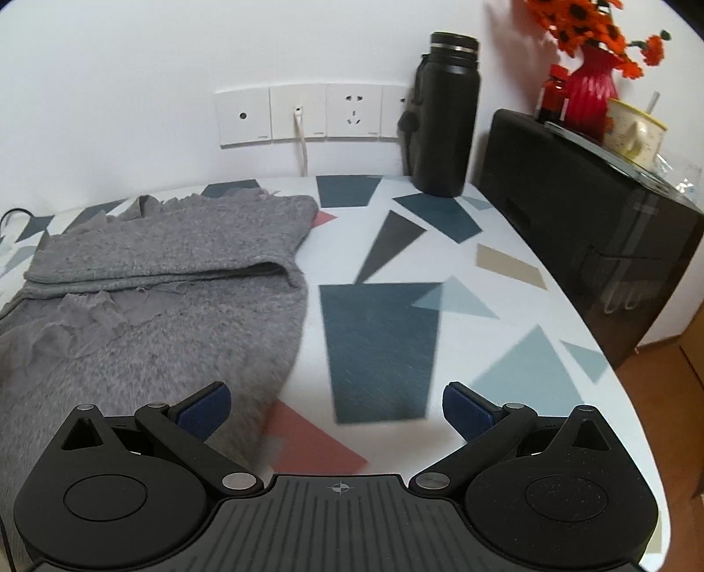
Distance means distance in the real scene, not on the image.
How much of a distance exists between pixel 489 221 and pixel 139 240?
0.448 meters

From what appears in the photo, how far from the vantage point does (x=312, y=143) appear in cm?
48.0

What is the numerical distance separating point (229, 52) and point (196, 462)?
0.526 m

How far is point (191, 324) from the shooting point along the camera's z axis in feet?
0.853

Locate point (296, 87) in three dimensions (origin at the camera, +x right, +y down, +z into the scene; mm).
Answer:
(-58, -328, 413)

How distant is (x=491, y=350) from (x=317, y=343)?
0.143 meters

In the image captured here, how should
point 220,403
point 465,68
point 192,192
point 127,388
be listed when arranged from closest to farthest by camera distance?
point 220,403 → point 127,388 → point 465,68 → point 192,192

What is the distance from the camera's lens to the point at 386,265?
0.329 metres

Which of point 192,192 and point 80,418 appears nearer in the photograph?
point 80,418

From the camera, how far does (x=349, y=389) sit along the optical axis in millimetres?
226

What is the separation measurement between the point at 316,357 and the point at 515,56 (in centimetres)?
57.7

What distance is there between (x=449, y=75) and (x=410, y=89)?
0.103 m

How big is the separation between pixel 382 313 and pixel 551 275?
244mm

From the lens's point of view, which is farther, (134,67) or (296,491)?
(134,67)

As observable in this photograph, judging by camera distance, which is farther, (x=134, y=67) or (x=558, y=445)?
(x=134, y=67)

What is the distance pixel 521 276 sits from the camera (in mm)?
322

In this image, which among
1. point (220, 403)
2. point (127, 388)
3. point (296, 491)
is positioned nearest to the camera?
point (296, 491)

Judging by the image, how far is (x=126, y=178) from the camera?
47.2cm

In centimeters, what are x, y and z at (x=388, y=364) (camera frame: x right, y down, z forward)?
(3.9, 4.3, 24.1)

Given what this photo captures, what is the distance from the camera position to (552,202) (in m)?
0.332

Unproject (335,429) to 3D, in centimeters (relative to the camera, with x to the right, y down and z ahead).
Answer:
(0.0, 8.0, 20.4)

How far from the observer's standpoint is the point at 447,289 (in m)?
0.303

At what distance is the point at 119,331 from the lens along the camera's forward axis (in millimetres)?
249
